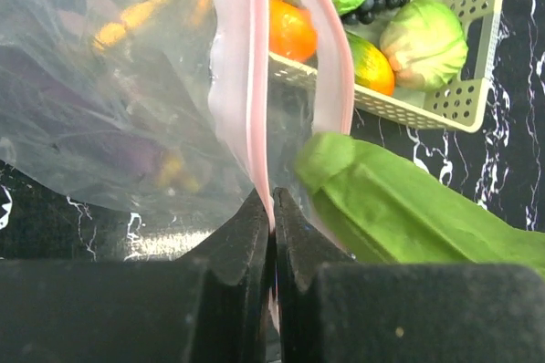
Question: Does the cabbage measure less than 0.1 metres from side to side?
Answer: yes

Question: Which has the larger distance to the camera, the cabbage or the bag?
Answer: cabbage

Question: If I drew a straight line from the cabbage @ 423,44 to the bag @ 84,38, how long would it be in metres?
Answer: 0.323

